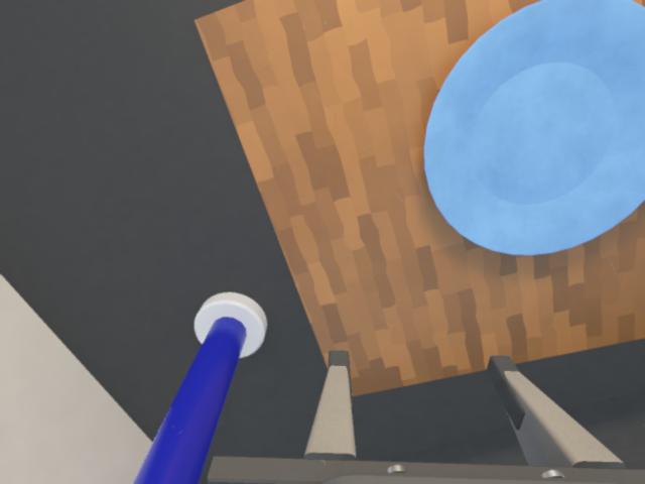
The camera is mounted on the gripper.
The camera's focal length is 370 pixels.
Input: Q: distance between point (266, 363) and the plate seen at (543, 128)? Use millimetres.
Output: 437 mm
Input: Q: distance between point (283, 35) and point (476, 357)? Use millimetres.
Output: 450 mm
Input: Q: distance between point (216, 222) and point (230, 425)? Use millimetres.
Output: 330 mm
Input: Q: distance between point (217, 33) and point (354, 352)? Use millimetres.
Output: 404 mm
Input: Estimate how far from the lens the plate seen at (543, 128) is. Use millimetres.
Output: It's 371 mm away.
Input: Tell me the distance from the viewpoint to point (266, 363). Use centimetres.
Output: Maybe 51.1 cm.
